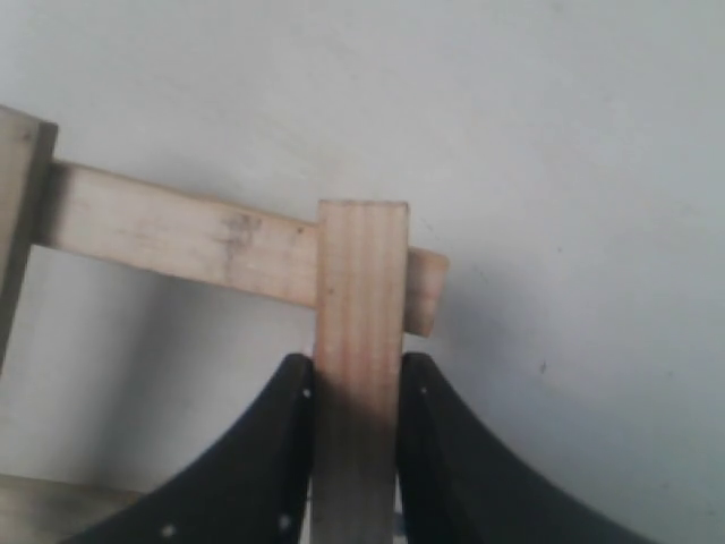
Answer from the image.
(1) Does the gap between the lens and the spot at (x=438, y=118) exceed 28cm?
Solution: no
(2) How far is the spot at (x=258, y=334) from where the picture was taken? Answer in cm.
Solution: 16.6cm
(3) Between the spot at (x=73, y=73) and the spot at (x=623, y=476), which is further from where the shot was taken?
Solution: the spot at (x=623, y=476)
